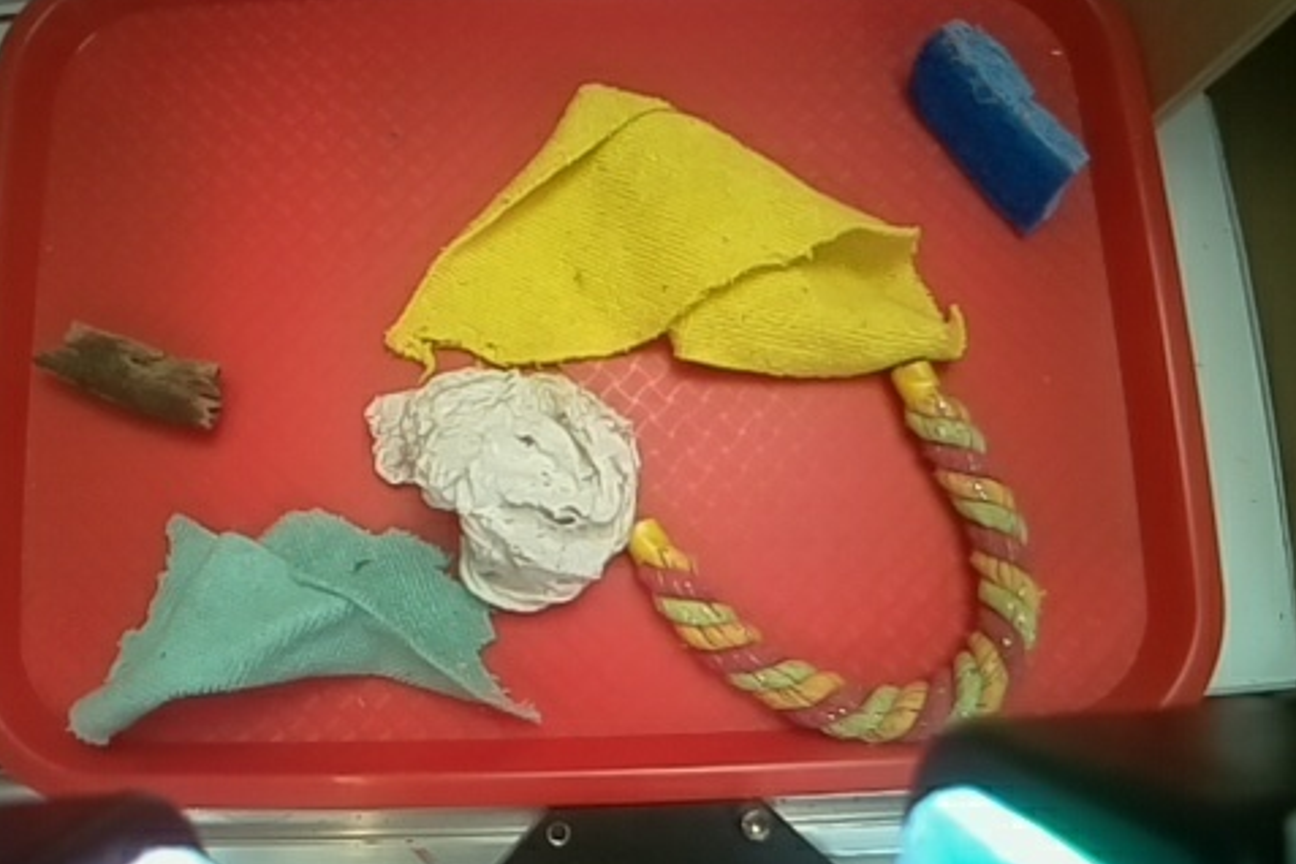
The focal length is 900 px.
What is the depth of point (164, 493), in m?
0.29
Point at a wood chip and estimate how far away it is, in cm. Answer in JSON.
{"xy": [137, 379], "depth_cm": 27.9}
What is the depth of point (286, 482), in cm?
29.0
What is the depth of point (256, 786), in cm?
26.9
